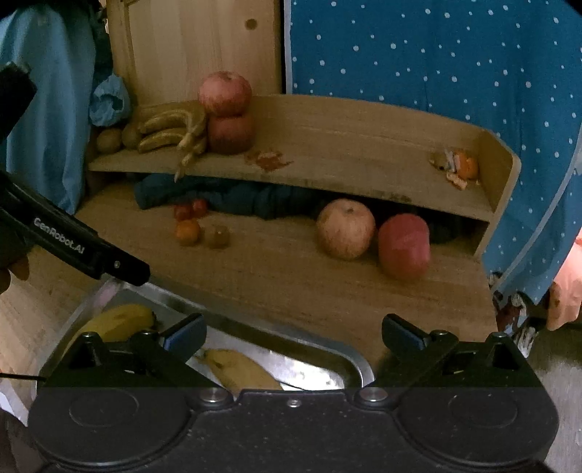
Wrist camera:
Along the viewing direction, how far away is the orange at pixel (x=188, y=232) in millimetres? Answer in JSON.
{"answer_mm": 307}
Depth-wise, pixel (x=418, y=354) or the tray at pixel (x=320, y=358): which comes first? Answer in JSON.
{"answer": "pixel (x=418, y=354)"}
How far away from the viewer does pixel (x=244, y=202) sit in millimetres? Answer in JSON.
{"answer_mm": 348}
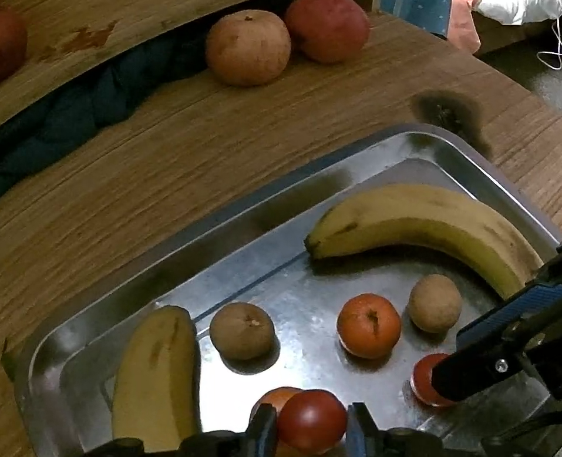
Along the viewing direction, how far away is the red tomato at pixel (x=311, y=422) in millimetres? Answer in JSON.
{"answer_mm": 139}
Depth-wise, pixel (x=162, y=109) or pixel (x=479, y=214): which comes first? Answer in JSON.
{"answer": "pixel (x=479, y=214)"}
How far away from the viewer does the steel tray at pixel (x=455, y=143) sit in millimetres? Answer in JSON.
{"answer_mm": 267}
